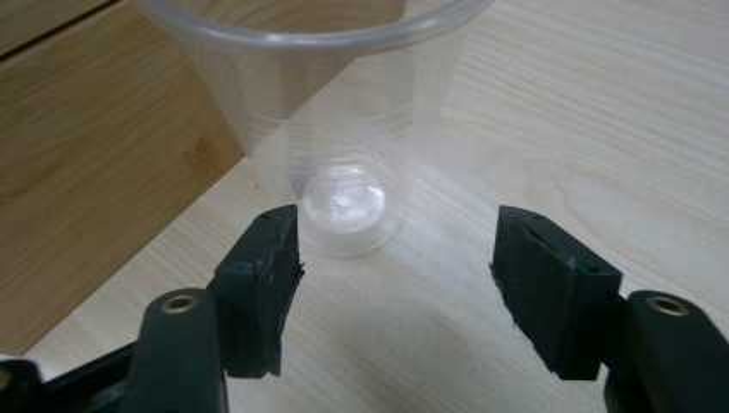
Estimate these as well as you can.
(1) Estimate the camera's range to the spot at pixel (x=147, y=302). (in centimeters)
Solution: The spot at pixel (x=147, y=302) sits about 12.8 cm away.
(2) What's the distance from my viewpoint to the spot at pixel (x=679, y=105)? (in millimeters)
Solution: About 179 mm.
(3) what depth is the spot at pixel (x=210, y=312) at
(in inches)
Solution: Estimated at 2.4 in.
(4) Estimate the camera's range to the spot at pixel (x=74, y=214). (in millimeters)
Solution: 109 mm or so.
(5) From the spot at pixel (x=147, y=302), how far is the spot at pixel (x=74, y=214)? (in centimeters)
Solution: It comes to 3.7 cm.
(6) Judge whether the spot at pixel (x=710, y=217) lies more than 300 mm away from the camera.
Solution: no
